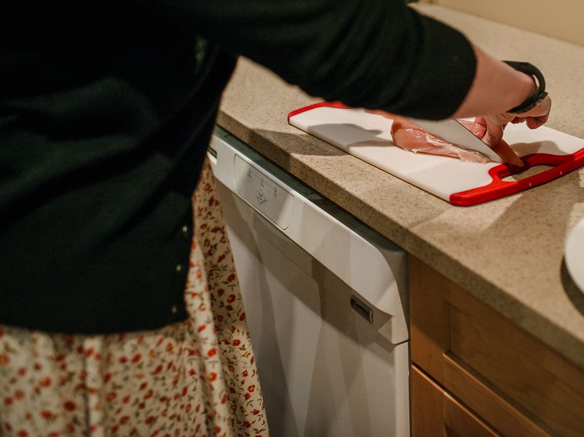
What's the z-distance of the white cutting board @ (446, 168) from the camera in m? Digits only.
1.3
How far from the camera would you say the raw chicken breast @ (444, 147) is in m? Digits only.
1.3
